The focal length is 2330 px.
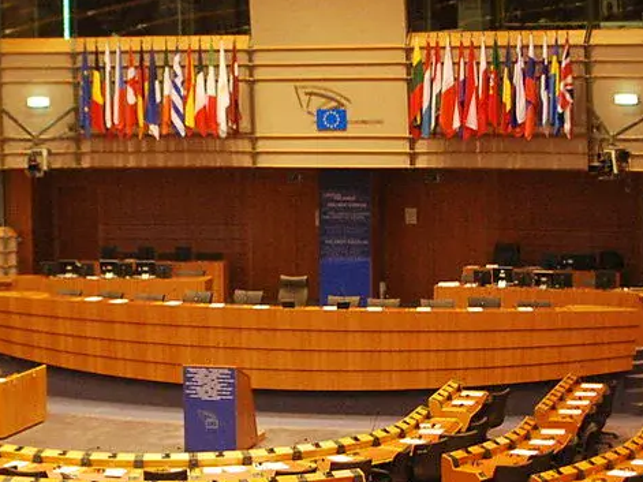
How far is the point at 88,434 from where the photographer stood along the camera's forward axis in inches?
1116

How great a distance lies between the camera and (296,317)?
2956 centimetres

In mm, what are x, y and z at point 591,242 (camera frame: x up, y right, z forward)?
(-23, 3915, 34322)

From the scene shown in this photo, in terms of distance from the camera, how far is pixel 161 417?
97.3ft

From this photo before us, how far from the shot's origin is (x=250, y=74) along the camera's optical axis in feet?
109

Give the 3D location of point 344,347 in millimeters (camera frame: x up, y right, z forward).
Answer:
(-1343, 287, 29489)

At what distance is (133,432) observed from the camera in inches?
1121

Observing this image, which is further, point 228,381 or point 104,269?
point 104,269

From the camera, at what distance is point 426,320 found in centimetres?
2944

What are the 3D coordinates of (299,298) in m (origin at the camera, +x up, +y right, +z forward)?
(-0.76, -0.29, 30.77)

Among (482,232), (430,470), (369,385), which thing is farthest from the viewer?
(482,232)

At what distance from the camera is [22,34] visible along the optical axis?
33669mm

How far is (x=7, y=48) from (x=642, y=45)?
29.4 ft

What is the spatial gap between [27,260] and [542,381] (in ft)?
30.0

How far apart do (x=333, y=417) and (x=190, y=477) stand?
7506 millimetres

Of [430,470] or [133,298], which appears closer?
[430,470]

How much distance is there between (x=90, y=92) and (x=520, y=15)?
6.13 m

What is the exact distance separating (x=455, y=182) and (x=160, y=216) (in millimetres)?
4651

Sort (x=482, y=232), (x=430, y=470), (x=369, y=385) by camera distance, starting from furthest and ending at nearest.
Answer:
(x=482, y=232) > (x=369, y=385) > (x=430, y=470)

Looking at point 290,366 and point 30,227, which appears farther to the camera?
point 30,227

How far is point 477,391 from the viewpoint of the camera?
91.8ft

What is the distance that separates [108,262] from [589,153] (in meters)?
7.15

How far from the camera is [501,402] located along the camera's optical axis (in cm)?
2630
